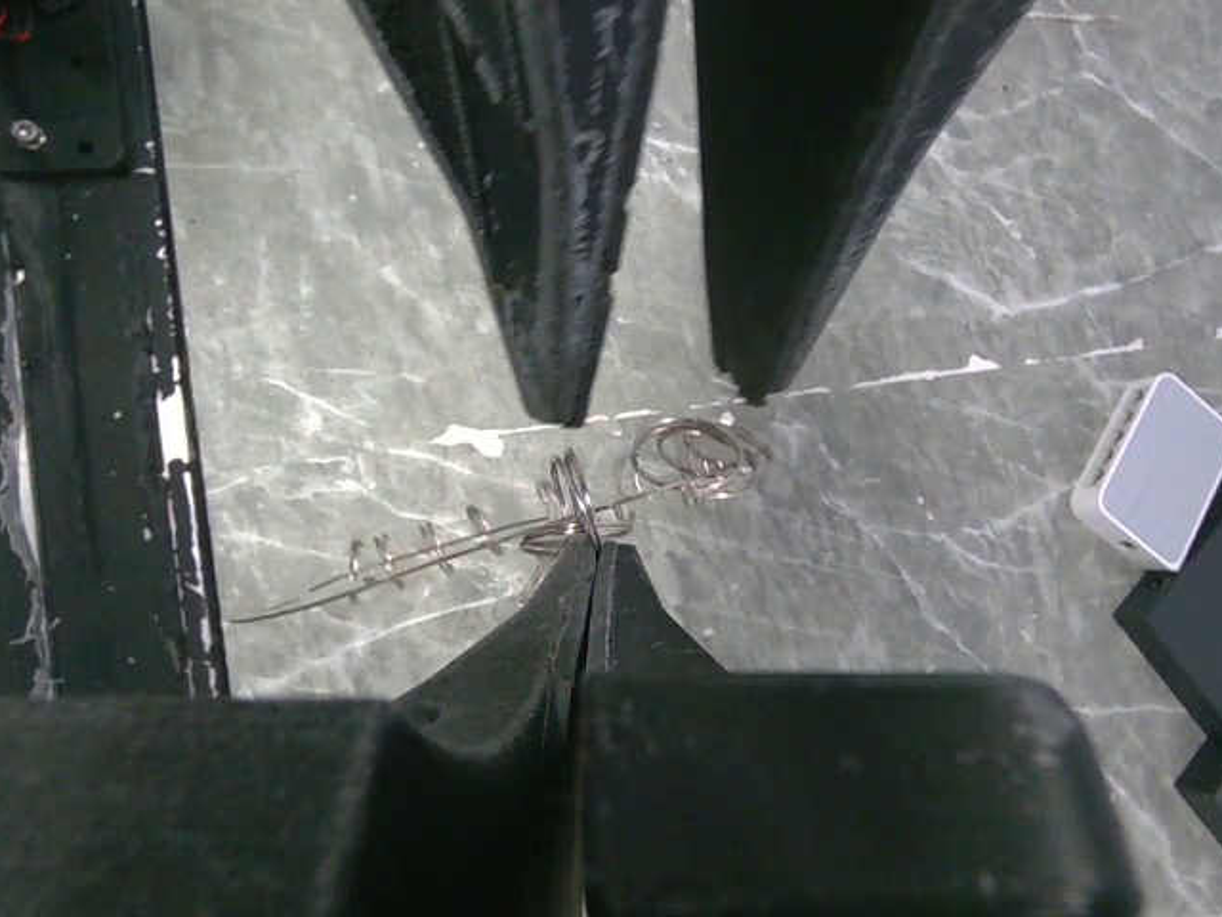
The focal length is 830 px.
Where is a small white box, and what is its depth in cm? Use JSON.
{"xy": [1169, 444], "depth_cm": 49.0}
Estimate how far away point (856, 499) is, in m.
0.454
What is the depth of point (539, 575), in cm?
40.3
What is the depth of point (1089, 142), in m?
0.530
